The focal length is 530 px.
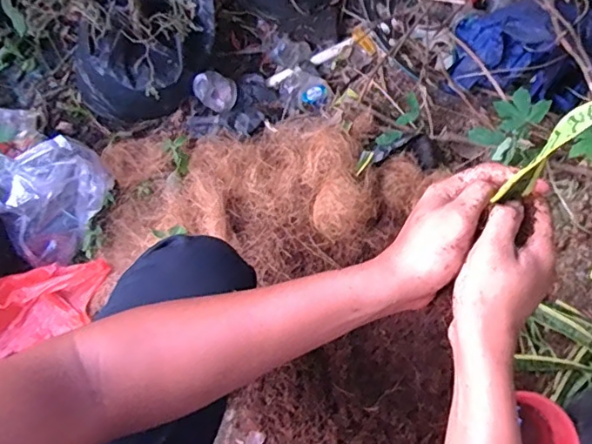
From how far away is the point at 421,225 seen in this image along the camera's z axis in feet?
1.340

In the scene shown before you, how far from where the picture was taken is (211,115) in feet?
3.656

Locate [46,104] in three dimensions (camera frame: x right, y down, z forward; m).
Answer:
(-0.532, -0.252, 1.155)

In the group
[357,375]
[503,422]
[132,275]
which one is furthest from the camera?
[357,375]

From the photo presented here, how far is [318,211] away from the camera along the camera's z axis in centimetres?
96.1

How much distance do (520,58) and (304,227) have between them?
20.82 inches

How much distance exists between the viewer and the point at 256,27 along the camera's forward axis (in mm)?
1205

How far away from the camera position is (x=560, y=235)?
0.996 meters

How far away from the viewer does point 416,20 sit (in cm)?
108.5

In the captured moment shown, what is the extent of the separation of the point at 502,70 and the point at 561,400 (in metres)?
0.609

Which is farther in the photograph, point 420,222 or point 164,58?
point 164,58

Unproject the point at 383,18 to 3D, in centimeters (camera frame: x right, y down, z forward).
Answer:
(19.2, -44.4, 114.9)

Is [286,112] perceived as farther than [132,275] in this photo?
Yes

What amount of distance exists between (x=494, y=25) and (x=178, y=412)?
0.919 meters

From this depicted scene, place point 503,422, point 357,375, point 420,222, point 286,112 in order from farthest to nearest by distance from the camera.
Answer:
point 286,112, point 357,375, point 420,222, point 503,422

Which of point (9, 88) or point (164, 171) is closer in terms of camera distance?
point (164, 171)

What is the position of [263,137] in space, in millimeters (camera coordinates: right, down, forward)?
(-65, -168, 1063)

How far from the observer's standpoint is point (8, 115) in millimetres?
1145

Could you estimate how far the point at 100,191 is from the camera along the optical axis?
103.4 cm

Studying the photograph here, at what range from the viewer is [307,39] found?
116.1 cm

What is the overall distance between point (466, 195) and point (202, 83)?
2.595 feet

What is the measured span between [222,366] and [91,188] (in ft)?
2.383

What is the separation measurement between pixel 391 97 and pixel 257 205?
38.3 cm
